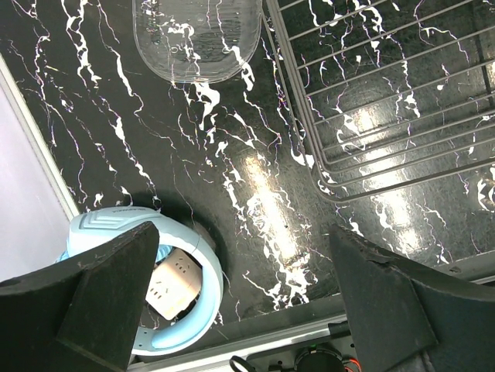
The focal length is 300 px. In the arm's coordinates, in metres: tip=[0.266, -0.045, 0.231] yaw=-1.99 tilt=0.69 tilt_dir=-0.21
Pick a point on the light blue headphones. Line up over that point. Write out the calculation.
Light blue headphones: pixel (95, 228)
Where the gripper would land: (277, 170)
Offset right in the picture ~ -0.187 m
Offset up in the picture ~ -0.058 m
Picture right, in the arm's axes = (cos(yaw), sin(yaw)) = (cos(-1.99), sin(-1.99)) = (-0.407, -0.913)
Picture up, in the arm's axes = (-sin(yaw), cos(yaw)) = (0.913, -0.407)
Move = offset right * picture right + offset up * picture up = -0.187 * (-0.407, -0.913) + (-0.058) * (0.913, -0.407) = (0.023, 0.194) m
Goal = tip + move = (0.266, -0.045) + (0.023, 0.194) = (0.289, 0.149) m
Length of the move = sqrt(0.023**2 + 0.194**2) = 0.195 m
Lined up before the move (within 0.02 m)? 0.195 >= 0.02, so no
